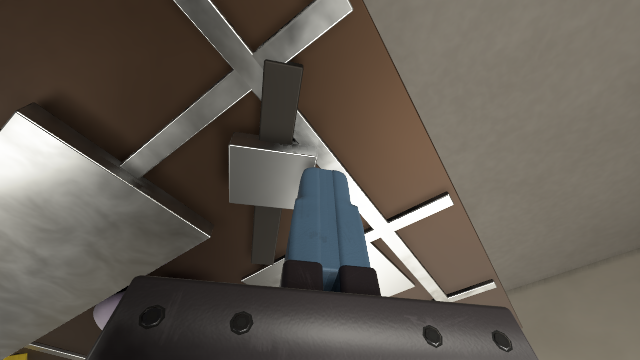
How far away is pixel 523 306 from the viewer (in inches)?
84.09

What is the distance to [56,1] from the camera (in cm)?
20.6

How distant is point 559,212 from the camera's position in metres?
1.676

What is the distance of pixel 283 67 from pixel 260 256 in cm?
27.6

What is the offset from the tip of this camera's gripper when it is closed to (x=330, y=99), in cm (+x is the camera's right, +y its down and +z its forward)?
(1.1, -9.0, 13.5)

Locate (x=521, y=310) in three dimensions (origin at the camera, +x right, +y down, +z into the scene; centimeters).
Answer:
(160.9, 104.2, 212.7)

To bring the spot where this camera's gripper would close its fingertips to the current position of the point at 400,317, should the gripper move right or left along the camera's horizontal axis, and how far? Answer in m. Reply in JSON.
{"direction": "right", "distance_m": 0.020}

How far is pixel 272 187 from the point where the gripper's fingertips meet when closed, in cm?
17.4

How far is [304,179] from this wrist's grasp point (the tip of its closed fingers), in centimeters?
2.3

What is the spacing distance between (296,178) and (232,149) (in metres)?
0.073

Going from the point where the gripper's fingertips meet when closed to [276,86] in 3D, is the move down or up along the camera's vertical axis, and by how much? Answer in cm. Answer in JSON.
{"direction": "up", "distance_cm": 9.5}

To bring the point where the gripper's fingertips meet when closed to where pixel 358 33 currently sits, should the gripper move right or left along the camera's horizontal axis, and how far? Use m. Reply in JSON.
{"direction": "right", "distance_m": 0.034}

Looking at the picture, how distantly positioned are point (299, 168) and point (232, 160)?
6.9 cm

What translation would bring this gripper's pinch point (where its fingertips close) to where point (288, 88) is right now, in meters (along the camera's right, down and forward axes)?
(-0.028, -0.094, 0.114)

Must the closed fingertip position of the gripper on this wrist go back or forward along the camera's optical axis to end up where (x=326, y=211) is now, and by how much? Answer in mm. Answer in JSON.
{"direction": "back", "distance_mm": 33}

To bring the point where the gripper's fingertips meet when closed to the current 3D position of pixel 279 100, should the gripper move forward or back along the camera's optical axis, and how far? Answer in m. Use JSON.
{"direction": "forward", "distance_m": 0.121}

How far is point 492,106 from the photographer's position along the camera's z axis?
3.947 feet

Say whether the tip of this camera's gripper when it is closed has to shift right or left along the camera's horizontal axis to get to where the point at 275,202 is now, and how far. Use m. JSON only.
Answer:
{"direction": "left", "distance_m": 0.051}

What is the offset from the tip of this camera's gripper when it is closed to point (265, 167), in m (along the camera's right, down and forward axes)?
(-0.056, -0.023, 0.148)

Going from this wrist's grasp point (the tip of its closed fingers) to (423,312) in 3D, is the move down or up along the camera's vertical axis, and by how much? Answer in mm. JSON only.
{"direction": "down", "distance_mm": 23}
